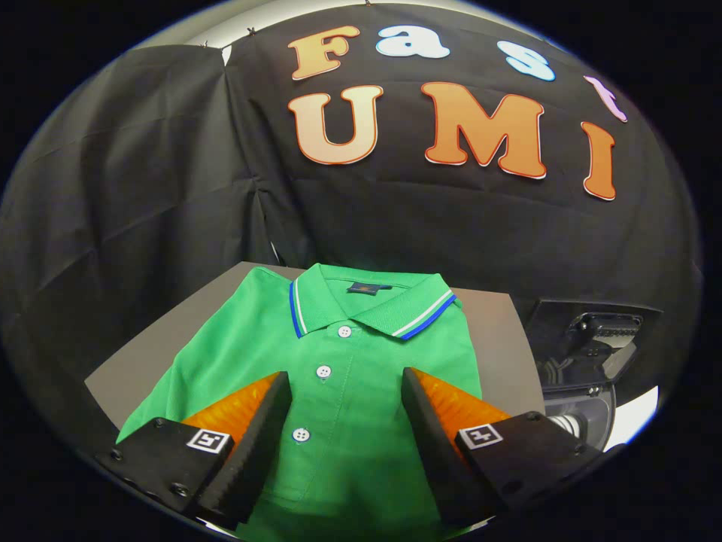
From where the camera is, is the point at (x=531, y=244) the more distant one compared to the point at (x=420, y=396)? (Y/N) Y
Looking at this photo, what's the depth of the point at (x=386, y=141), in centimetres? 65
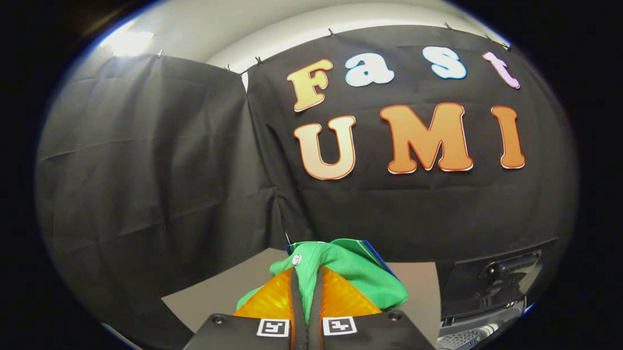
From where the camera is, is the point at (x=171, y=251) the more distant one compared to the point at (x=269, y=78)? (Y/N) N
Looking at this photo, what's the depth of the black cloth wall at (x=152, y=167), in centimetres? 49
